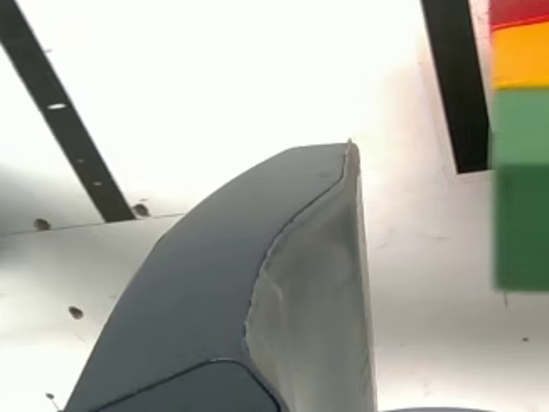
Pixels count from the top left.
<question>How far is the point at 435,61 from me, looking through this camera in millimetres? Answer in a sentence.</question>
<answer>The photo places the point at 435,61 at a depth of 259 millimeters.</answer>
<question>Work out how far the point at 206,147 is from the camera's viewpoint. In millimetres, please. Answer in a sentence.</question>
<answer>From the lens, the point at 206,147 is about 315 millimeters away.</answer>
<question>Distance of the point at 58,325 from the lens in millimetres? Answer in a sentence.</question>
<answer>From where the picture was taken, the point at 58,325 is about 428 millimeters away.</answer>
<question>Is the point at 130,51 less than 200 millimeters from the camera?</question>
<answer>nope</answer>
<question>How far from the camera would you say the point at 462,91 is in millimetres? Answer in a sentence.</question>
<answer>The point at 462,91 appears at a camera distance of 263 millimeters.</answer>
